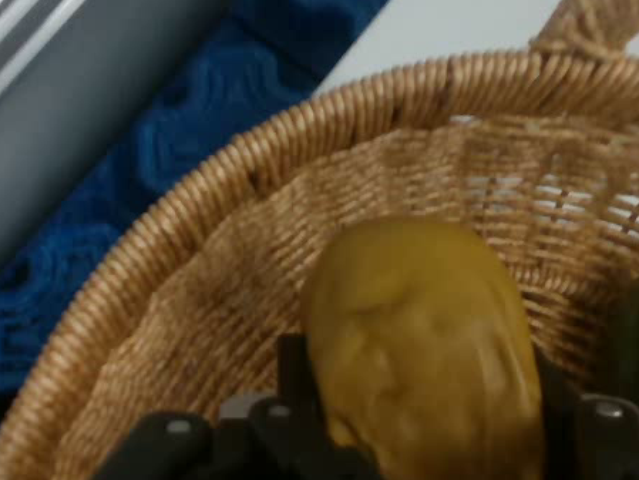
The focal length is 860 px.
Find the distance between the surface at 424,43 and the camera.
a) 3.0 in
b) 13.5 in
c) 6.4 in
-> b
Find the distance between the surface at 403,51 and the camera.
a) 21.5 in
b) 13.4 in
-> b
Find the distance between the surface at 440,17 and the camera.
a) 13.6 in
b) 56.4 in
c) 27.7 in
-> a
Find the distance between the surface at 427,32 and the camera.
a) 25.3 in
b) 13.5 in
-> b
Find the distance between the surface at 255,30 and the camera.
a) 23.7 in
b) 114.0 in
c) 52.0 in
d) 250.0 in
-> a
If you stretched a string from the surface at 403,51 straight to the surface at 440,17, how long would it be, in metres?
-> 0.022 m
